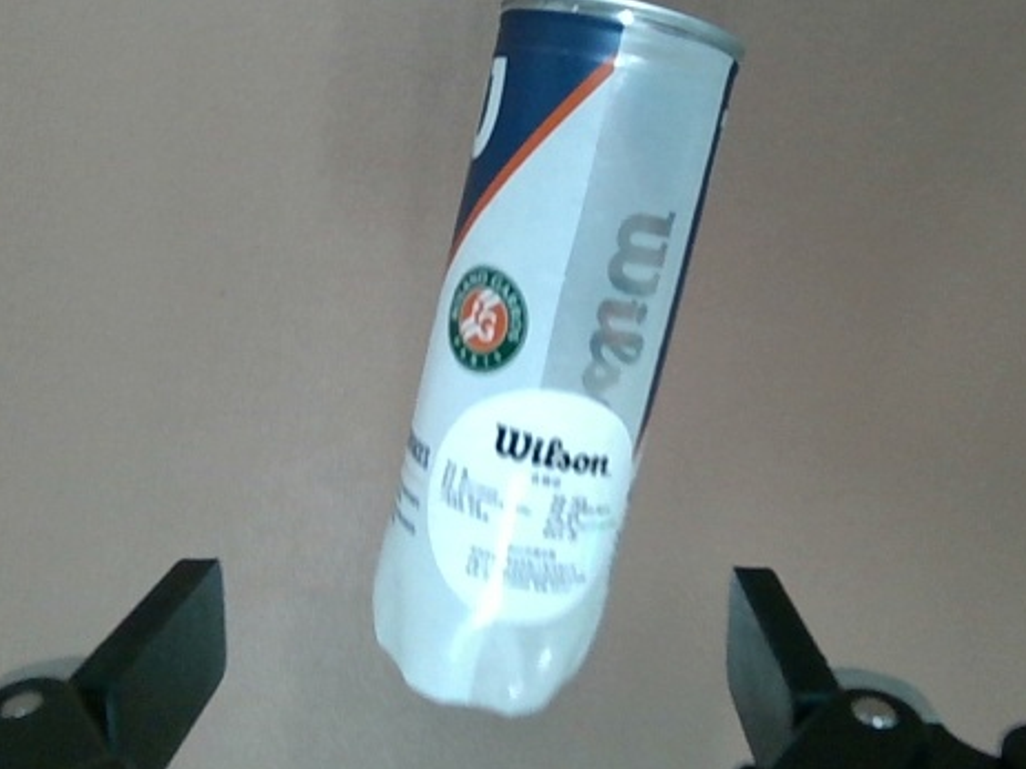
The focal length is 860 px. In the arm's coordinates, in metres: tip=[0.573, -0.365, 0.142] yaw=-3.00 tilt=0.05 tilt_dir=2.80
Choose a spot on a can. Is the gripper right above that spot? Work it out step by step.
Can: pixel (606, 87)
Where the gripper would land: (482, 479)
Offset right in the picture ≈ 0.036 m
Offset up in the picture ≈ 0.107 m
Picture right, in the arm's axes = (cos(yaw), sin(yaw)) = (cos(-3.00), sin(-3.00)) = (-0.990, -0.141)
Picture up, in the arm's axes = (-sin(yaw), cos(yaw)) = (0.141, -0.990)
Move = offset right × picture right + offset up × picture up = 0.036 × (-0.990, -0.141) + 0.107 × (0.141, -0.990) = (-0.021, -0.111) m
Goal = tip + move = (0.573, -0.365) + (-0.021, -0.111) = (0.552, -0.476) m
Length of the move = √((-0.021)² + (-0.111)²) = 0.113 m
Lined up (within 0.02 m)? 0.113 ≥ 0.02, so no
